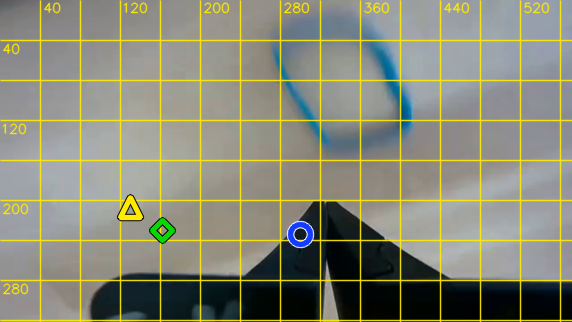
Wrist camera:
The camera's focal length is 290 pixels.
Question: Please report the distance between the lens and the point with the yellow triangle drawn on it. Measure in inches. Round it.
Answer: 5 in

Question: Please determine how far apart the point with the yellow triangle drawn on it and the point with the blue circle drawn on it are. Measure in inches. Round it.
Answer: 4 in

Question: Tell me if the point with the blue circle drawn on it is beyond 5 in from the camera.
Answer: no

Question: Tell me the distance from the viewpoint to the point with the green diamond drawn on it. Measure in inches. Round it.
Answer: 6 in

